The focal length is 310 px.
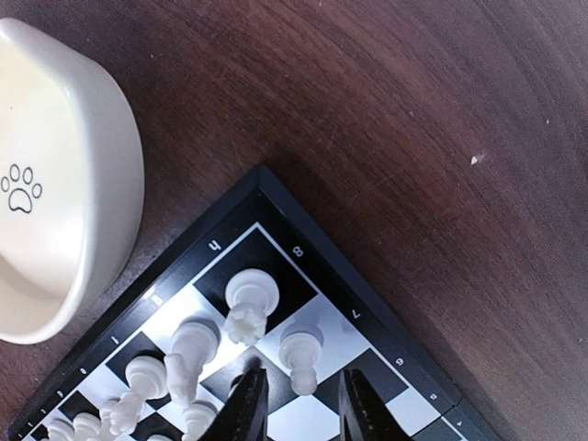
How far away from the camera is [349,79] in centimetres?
11.1

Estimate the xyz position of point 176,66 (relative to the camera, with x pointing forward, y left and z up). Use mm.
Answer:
(107, 48, 60)

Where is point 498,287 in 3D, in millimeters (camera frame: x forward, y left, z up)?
(128, -97, -33)

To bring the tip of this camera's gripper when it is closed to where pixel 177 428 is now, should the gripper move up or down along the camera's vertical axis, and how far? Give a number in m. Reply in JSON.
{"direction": "down", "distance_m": 0.043}

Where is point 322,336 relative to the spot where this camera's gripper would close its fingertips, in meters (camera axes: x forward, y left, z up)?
(0.017, -0.007, 0.011)

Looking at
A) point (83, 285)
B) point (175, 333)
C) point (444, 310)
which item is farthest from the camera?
point (444, 310)

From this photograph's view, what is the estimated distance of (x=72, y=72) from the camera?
69 mm

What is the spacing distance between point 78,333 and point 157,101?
0.119 meters

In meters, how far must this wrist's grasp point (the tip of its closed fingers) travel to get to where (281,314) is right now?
0.026

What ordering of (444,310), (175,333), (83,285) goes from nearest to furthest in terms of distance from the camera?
1. (83,285)
2. (175,333)
3. (444,310)

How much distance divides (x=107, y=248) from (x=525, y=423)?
27.1 centimetres

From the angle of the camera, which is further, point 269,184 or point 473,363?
point 473,363

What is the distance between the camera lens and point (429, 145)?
0.116m

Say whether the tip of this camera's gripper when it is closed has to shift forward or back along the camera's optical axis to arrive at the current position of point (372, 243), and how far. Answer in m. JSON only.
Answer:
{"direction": "forward", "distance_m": 0.029}

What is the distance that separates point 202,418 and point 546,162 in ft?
0.647

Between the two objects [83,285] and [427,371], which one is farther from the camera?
[427,371]

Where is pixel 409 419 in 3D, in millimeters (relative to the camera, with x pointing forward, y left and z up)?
(119, -52, -95)

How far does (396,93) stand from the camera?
112mm

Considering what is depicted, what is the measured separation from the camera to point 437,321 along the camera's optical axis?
0.129 meters

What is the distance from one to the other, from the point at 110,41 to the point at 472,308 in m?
0.204

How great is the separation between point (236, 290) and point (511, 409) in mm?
195

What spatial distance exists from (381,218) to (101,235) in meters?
0.100

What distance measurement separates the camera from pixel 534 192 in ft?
0.397

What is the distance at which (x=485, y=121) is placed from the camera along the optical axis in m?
0.115

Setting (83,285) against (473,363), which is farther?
(473,363)

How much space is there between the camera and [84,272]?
0.080 m

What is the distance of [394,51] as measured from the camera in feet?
0.359
